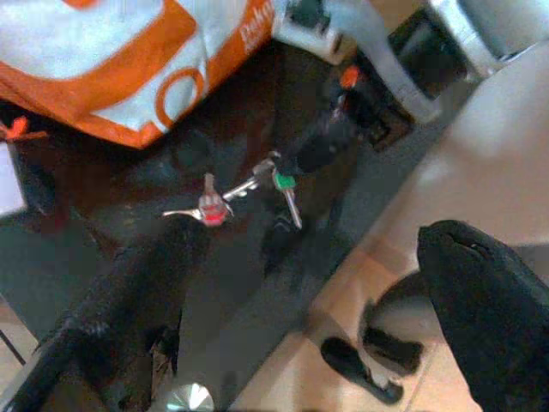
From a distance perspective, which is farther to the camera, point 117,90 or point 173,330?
point 117,90

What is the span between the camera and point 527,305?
0.209ft

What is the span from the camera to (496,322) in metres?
0.070

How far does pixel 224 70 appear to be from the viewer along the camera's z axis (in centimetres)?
32.1

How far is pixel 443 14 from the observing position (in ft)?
0.478

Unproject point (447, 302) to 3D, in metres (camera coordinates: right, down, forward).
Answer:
(0.042, 0.024, 0.085)

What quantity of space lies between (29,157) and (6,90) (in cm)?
6.1

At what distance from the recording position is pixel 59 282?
0.755 ft

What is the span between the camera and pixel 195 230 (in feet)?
0.306

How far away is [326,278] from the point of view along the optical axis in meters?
0.242

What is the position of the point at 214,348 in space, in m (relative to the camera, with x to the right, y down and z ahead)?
(-0.039, 0.087, 0.213)

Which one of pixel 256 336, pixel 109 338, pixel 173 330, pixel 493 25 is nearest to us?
pixel 109 338

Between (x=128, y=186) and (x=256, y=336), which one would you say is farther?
(x=128, y=186)

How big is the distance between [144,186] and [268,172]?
101 mm

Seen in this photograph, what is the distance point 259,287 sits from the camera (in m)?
0.235

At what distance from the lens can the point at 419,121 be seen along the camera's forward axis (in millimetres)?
177

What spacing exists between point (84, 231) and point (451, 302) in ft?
0.811

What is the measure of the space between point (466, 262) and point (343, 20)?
0.124m

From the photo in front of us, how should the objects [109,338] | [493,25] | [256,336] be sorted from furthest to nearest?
[256,336]
[493,25]
[109,338]

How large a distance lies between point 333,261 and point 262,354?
3.12 inches

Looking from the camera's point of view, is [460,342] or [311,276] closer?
[460,342]

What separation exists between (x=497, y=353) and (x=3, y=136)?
0.355m

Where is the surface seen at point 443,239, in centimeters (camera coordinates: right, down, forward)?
(4.2, 0.8, 8.7)
